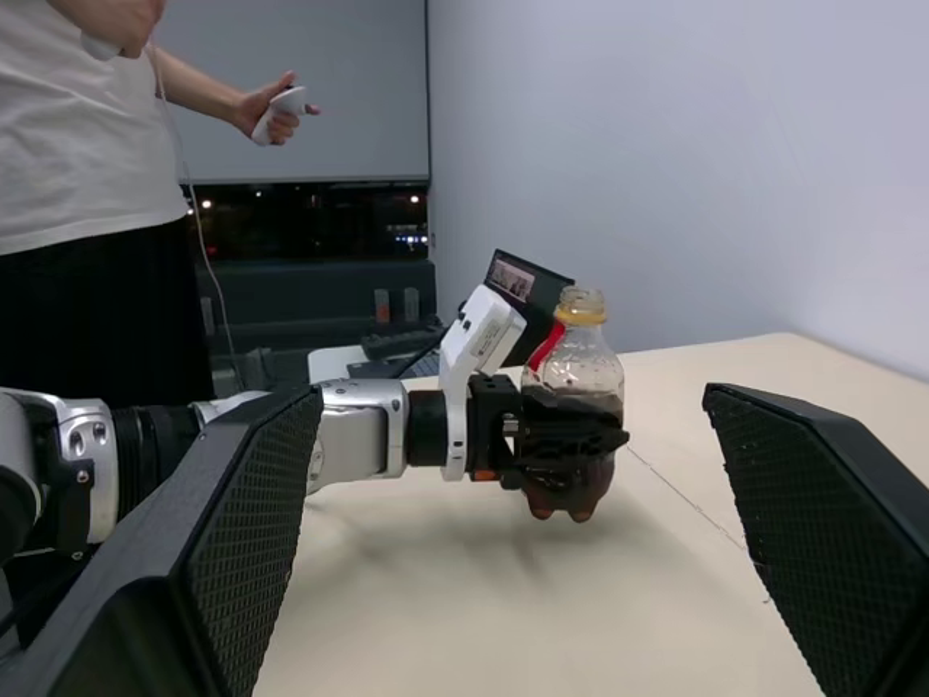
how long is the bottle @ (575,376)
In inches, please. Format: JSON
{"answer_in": 5.8}
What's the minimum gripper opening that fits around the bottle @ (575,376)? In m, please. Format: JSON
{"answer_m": 0.061}
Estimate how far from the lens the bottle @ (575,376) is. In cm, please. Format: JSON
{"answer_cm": 34.6}
